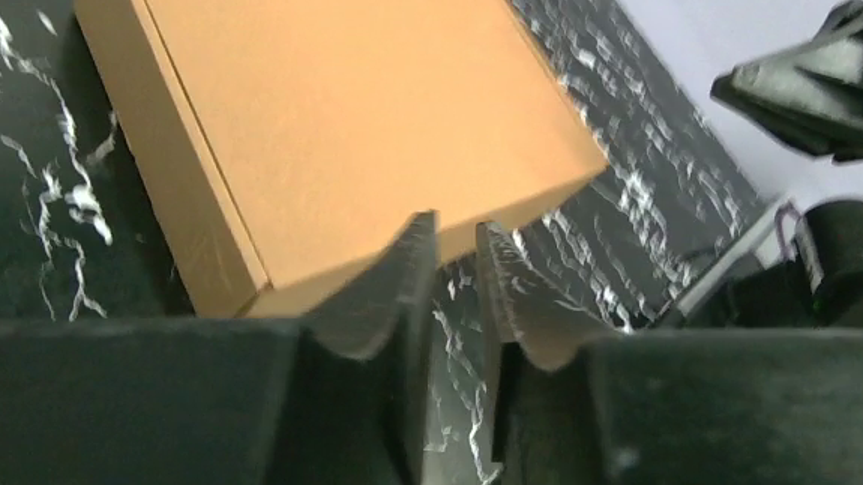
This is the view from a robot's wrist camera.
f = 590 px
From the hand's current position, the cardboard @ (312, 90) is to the left.
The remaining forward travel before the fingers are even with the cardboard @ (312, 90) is 114 millimetres.
